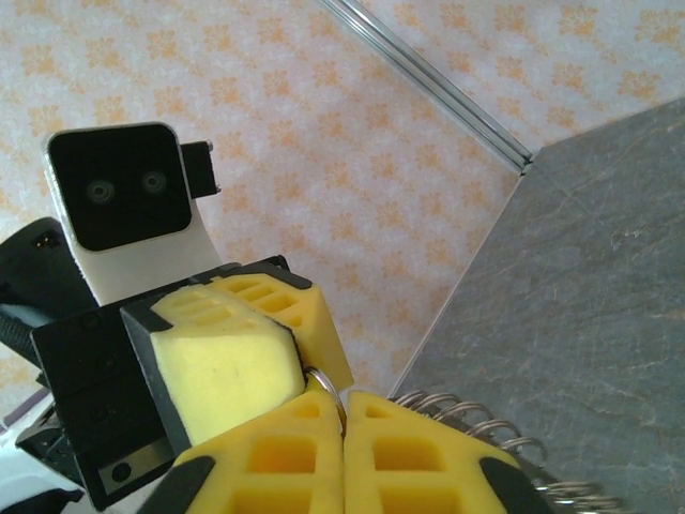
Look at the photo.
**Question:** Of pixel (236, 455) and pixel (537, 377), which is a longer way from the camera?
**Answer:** pixel (537, 377)

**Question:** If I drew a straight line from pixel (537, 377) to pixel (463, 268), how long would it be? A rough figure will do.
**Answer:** 0.40 meters

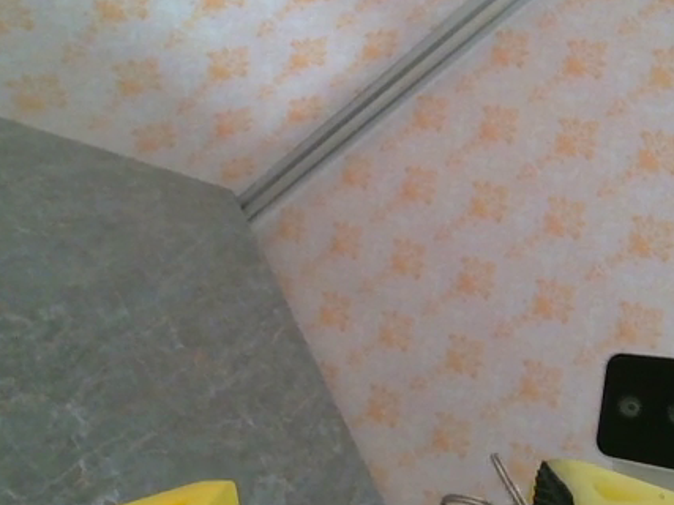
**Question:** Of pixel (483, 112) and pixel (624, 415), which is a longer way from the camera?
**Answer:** pixel (483, 112)

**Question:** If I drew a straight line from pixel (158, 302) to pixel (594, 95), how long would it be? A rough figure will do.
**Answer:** 0.52 meters

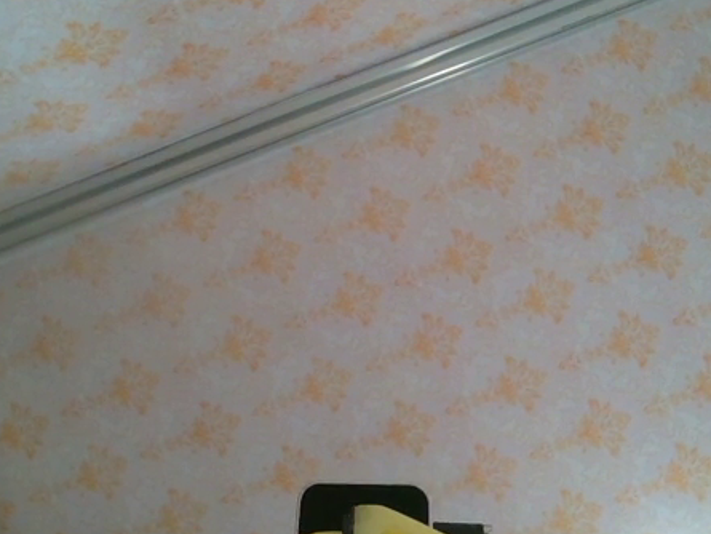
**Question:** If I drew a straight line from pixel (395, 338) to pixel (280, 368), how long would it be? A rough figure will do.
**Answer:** 0.12 meters

